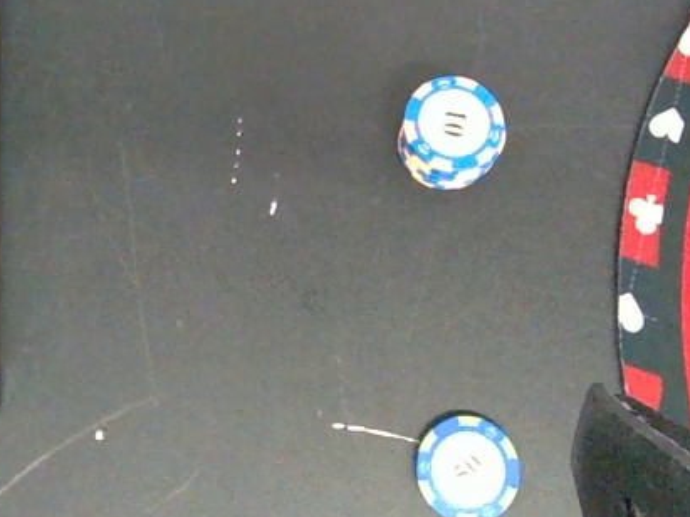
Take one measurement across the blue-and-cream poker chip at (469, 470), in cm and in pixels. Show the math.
True size ≈ 4.0 cm
Edge pixels: (417, 470), (521, 470)
Size in pixels = 521 − 417 = 104 px
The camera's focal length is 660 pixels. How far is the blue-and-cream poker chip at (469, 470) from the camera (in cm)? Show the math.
Depth = focal length × true size / size in pixels = 660 × 4.0 / 104 = 25.4 cm
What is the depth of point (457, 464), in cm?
25.2
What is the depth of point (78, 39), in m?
0.297
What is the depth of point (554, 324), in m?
0.265
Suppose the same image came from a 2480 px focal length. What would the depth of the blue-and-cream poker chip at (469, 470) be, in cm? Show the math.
Depth = focal length × true size / size in pixels = 2480 × 4.0 / 104 = 95.4 cm
